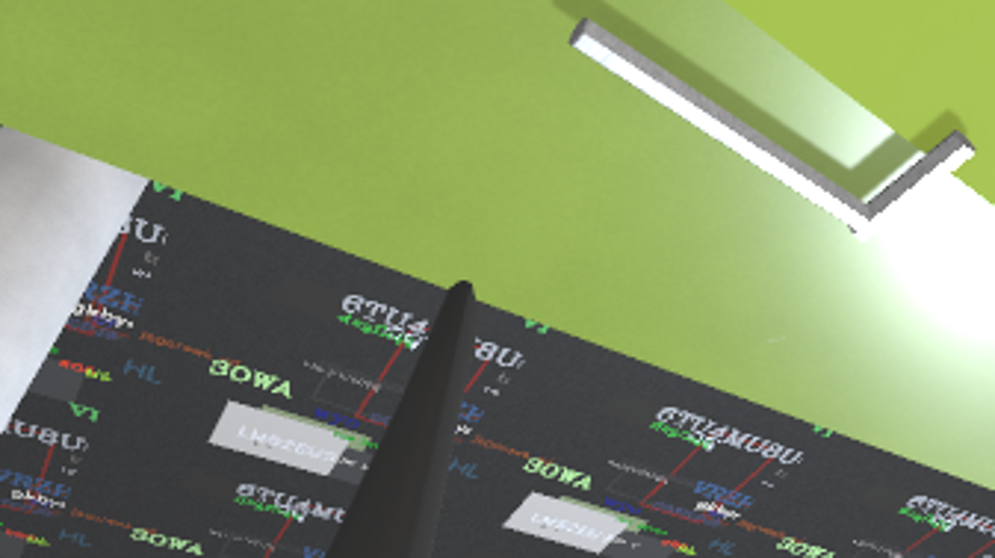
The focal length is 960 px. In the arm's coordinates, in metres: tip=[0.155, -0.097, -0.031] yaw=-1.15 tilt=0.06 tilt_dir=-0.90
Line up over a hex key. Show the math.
Hex key: at (763, 146)
Spot straight below the gripper: (755, 159)
Error right in the picture ≈ 0.002 m
Error up in the picture ≈ 0.001 m
Picture right, in the arm's axes = (cos(yaw), sin(yaw)) = (cos(-1.15), sin(-1.15)) = (0.408, -0.913)
Picture up, in the arm's axes = (-sin(yaw), cos(yaw)) = (0.913, 0.408)
Move = error right * picture right + error up * picture up = 0.002 * (0.408, -0.913) + 0.001 * (0.913, 0.408) = (0.002, -0.001) m
New position = tip + move = (0.155, -0.097) + (0.002, -0.001) = (0.157, -0.098) m
Distance to move = sqrt(0.002^2 + (-0.001)^2) = 0.002 m
Lined up already (within 0.02 m)? 0.002 < 0.02, so yes
